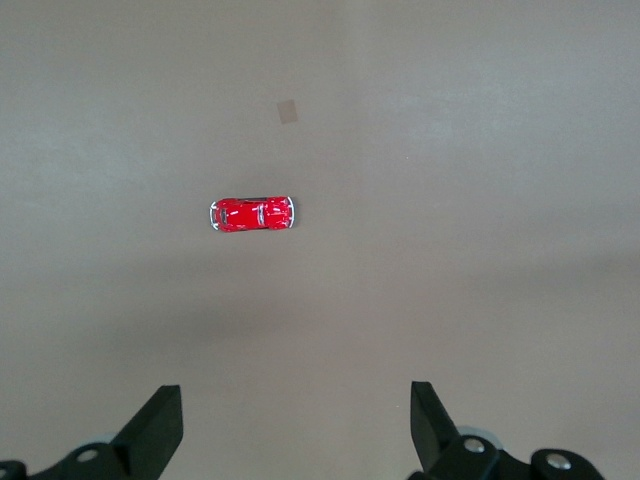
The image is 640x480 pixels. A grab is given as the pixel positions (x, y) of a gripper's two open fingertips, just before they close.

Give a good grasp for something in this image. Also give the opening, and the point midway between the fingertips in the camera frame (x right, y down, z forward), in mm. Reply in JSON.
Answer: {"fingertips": [[251, 191], [255, 236]], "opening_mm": 64, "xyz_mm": [-98, -43, 548]}

